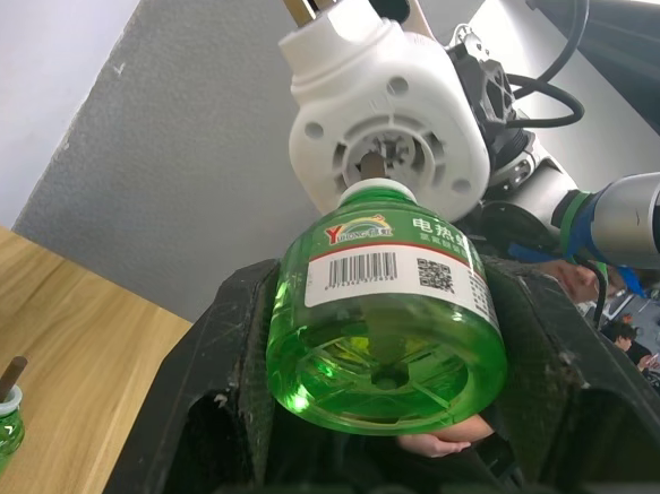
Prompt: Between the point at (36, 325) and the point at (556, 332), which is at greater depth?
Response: the point at (36, 325)

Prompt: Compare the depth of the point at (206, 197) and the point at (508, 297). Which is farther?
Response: the point at (206, 197)

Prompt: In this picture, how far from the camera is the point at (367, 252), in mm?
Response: 72 millimeters

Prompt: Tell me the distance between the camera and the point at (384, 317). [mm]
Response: 65 millimeters

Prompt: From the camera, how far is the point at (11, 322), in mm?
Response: 346 millimeters

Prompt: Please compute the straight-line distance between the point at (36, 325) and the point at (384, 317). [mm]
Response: 383 millimeters

